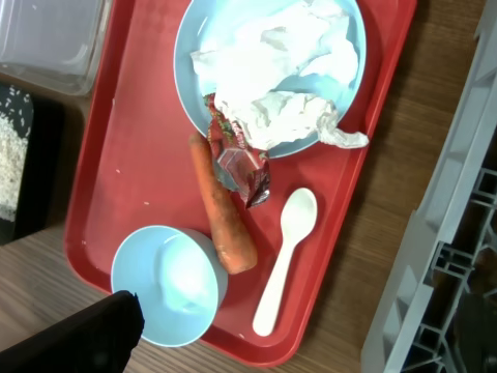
Input: Turn the image a quarter turn anticlockwise: which of the carrot or the red wrapper is then nearer the left-hand edge?
1: the red wrapper
2: the carrot
Output: 1
Input: Relative to the red wrapper, does the gripper go toward or away from it when sliding slightly left in the camera's view?
1: away from
2: toward
Output: 2
Input: Does a band rising from the image's bottom edge touch the carrot before it touches the red wrapper?
1: no
2: yes
Output: 2
Input: In the camera's view, which way, left or right, should the red wrapper be pushed to move it toward the gripper?
1: right
2: left
Output: 1
